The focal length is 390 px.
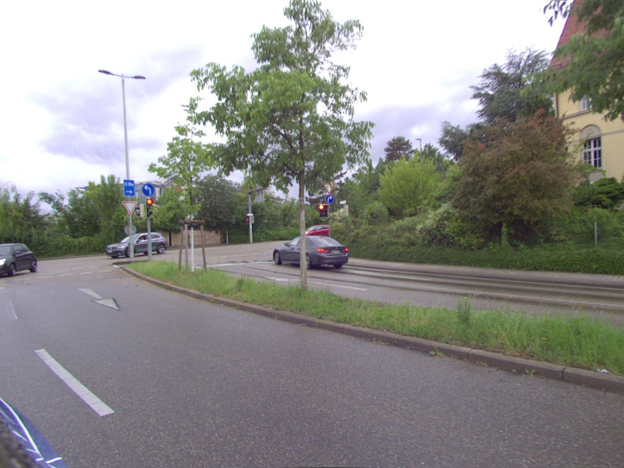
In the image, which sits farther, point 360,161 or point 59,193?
point 59,193

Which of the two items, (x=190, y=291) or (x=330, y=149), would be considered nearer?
(x=330, y=149)

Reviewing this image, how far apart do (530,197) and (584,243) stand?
8.49ft

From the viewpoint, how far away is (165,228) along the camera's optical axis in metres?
44.0

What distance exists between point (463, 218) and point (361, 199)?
199ft

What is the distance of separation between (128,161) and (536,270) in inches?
828

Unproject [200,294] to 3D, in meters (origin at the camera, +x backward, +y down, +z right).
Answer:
(-9.76, 1.45, -2.74)

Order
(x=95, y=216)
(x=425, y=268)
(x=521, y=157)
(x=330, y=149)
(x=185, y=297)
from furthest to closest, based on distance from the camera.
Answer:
1. (x=95, y=216)
2. (x=425, y=268)
3. (x=521, y=157)
4. (x=185, y=297)
5. (x=330, y=149)

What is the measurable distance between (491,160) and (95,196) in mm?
41199

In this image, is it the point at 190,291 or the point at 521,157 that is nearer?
the point at 190,291

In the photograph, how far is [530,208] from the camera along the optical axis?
14179mm

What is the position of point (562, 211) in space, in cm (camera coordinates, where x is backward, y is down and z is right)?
(-1363, -77, 904)

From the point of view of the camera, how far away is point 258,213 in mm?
48179

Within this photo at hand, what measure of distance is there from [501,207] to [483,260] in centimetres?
220

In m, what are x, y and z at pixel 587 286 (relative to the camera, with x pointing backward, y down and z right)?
(-10.87, 1.46, 7.97)

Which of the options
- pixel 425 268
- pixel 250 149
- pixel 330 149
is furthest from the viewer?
pixel 425 268

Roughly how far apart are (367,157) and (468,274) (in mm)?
7997

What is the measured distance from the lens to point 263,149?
7581 millimetres

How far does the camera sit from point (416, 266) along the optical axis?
55.2 ft

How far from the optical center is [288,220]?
57321 millimetres

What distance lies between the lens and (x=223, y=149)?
26.3 ft

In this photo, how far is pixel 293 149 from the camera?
8.11 m

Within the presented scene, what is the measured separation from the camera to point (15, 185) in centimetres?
3984
